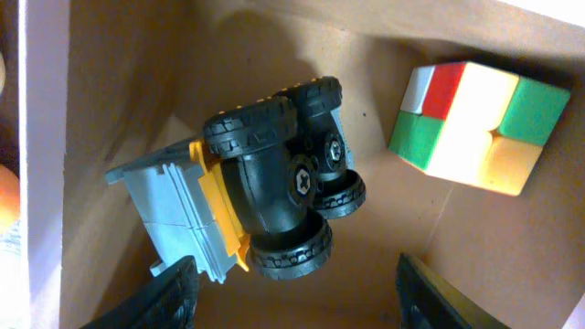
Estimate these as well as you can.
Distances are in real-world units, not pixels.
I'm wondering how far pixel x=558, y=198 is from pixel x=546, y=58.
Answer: 57 mm
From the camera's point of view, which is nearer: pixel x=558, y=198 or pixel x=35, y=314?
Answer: pixel x=35, y=314
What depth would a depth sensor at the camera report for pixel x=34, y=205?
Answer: 83 mm
